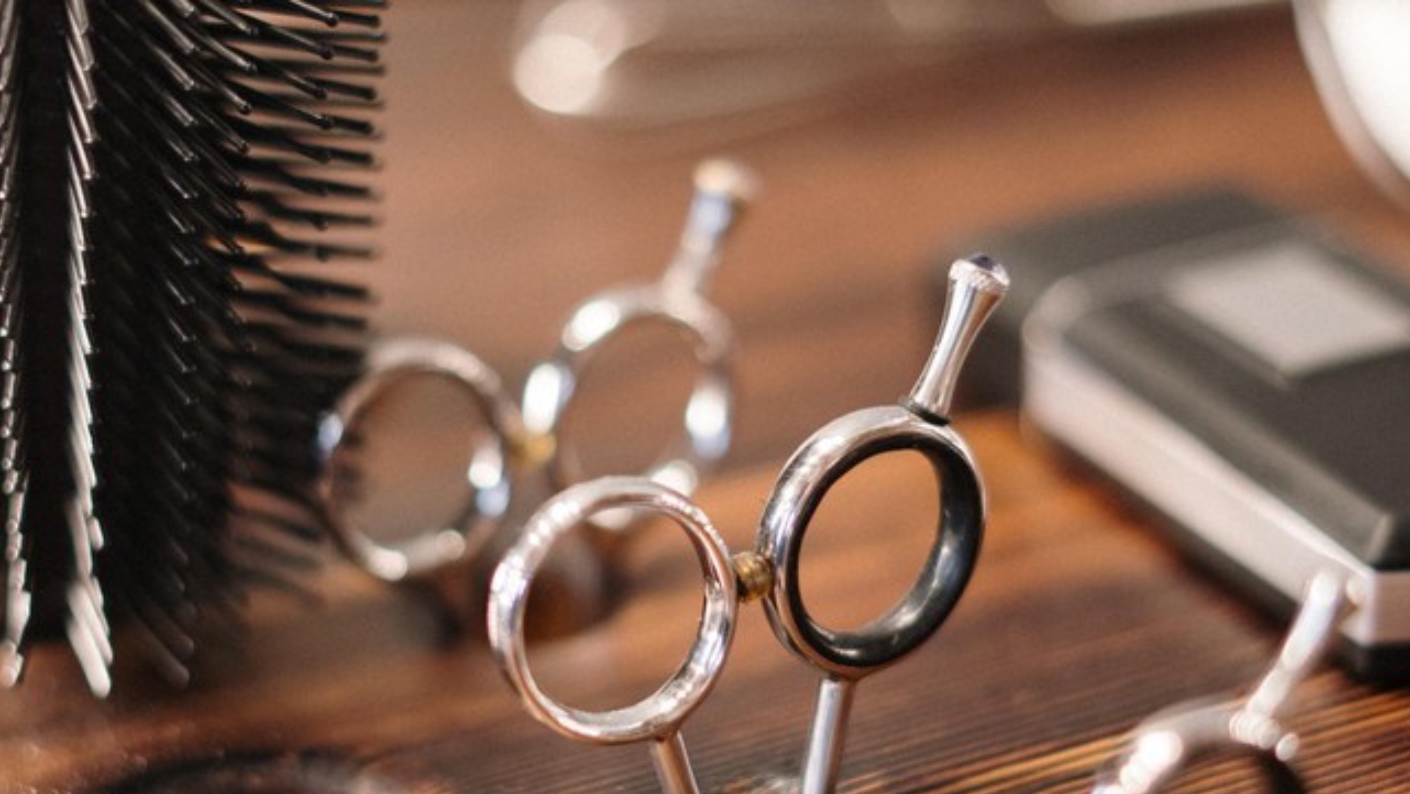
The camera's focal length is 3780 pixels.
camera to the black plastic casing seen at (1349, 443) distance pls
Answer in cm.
about 41.1 cm

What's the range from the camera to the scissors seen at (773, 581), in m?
about 0.363 m

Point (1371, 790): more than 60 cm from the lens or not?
no

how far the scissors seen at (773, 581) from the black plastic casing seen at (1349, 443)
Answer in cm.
about 8.2 cm

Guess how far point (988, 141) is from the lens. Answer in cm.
about 55.1 cm

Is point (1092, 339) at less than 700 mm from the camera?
yes

